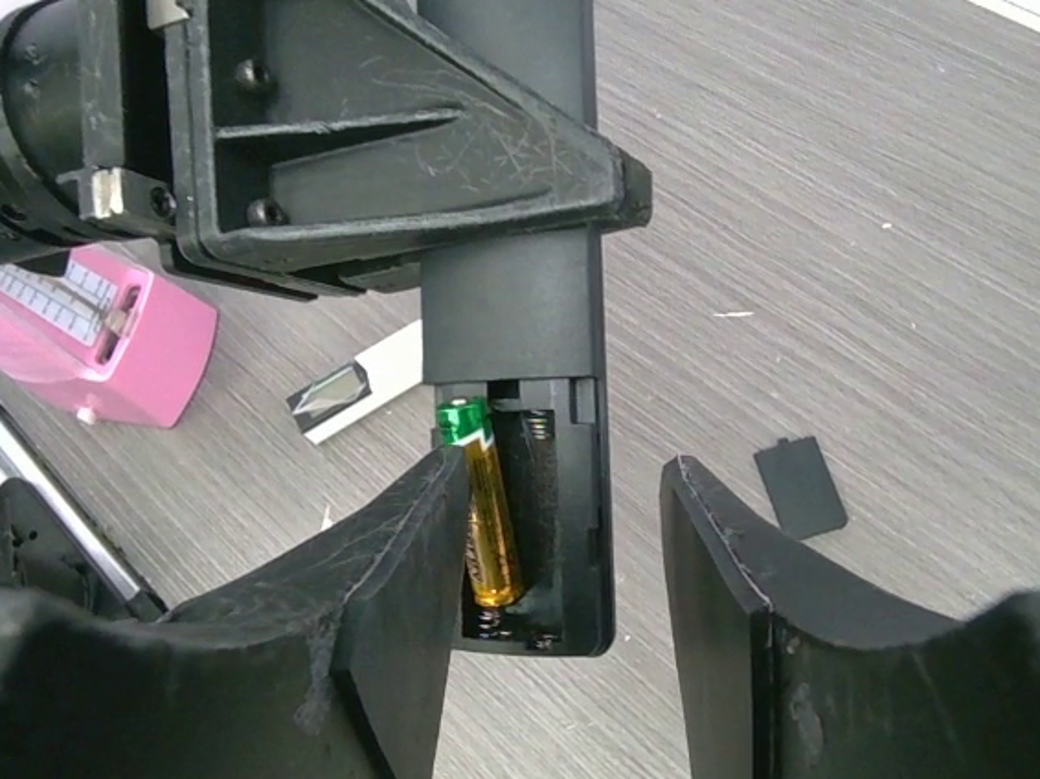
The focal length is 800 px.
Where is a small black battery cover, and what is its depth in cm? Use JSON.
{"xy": [803, 485], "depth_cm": 46.7}
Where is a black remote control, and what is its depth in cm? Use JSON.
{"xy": [515, 265], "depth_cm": 16.0}
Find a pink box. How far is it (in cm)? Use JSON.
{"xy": [89, 348], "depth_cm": 48.3}
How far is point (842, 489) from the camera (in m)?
0.468
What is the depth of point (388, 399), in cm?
51.9
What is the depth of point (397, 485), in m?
0.122
